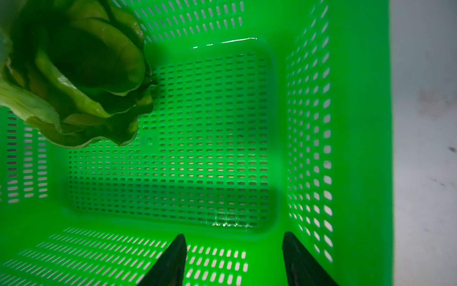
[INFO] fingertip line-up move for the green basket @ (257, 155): right: 2.7 cm / up: 0.6 cm
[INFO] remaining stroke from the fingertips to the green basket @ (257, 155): 8.6 cm
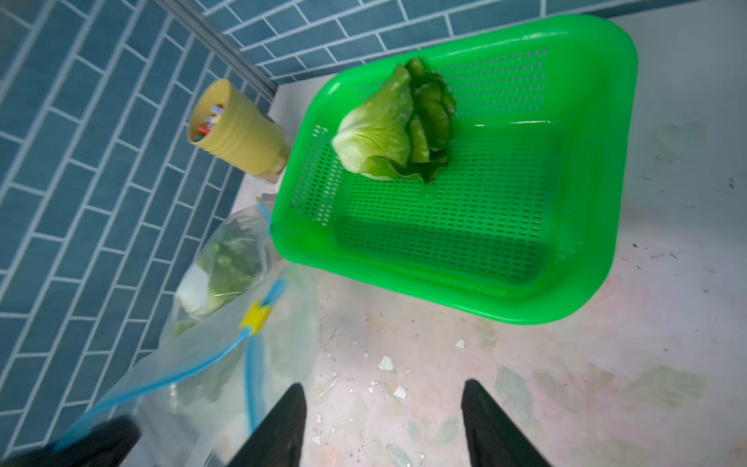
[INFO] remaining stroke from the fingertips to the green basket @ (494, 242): 21.6 cm
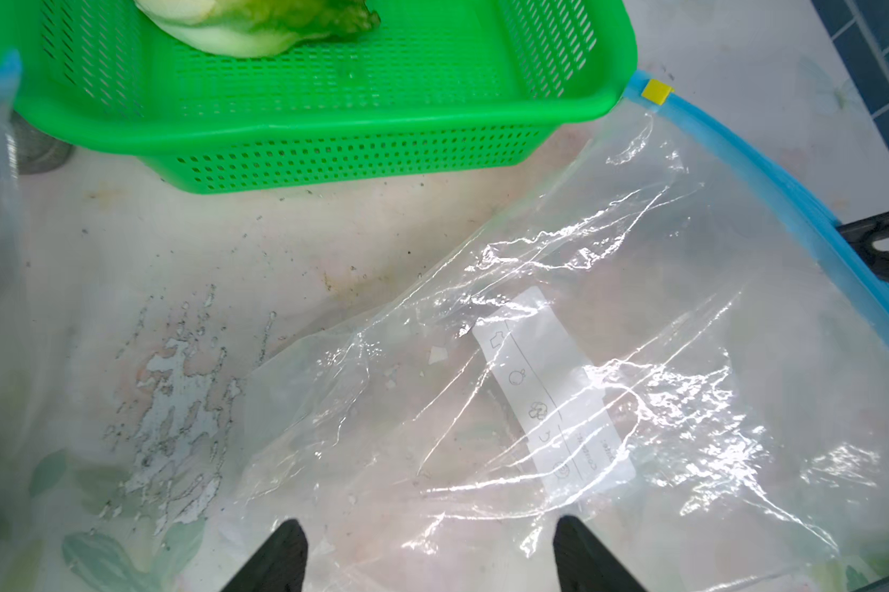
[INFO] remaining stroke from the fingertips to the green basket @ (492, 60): 34.3 cm
